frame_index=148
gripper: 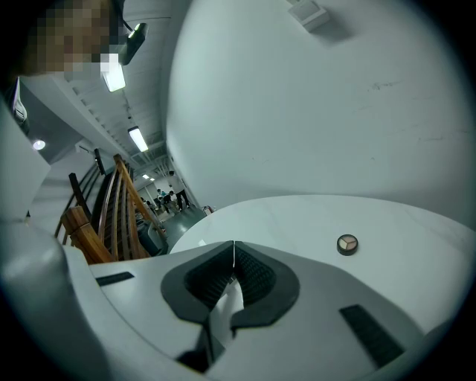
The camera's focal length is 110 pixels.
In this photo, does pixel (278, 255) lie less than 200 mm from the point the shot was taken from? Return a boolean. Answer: True
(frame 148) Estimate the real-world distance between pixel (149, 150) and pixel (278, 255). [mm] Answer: They're about 4141 mm apart.
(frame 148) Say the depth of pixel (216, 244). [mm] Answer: Roughly 98 mm from the viewpoint.
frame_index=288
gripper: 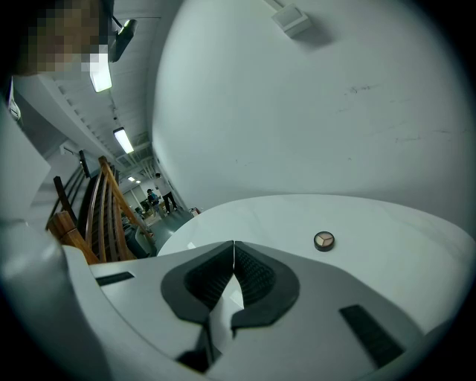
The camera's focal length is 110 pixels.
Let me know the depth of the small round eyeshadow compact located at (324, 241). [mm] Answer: Roughly 209 mm.
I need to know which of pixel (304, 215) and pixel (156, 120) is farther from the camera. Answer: Pixel (156, 120) is further.
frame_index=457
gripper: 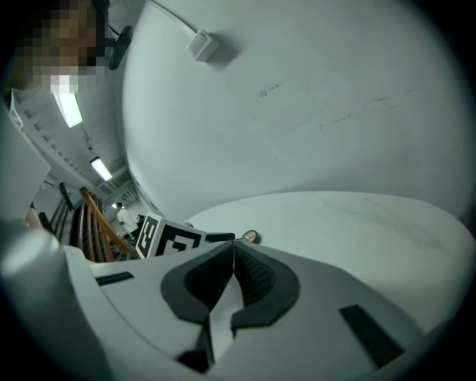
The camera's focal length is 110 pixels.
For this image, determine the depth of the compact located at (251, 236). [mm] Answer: The camera is 284 mm from the compact located at (251, 236).
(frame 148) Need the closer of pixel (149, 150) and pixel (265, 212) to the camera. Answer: That's pixel (265, 212).
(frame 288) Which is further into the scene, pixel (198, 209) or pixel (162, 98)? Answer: Pixel (198, 209) is more distant.
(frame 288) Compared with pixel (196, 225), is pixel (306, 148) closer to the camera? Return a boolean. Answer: True
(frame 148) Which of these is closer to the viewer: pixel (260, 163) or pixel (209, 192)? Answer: Pixel (260, 163) is the nearer one.
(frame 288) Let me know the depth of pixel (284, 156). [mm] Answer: About 420 mm from the camera.
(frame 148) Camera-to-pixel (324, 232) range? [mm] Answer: 252 mm from the camera.
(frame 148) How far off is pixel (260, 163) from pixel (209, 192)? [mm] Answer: Close to 1138 mm.
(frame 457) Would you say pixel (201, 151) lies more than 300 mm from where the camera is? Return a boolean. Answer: True
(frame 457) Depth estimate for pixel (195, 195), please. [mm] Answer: 820 mm from the camera.
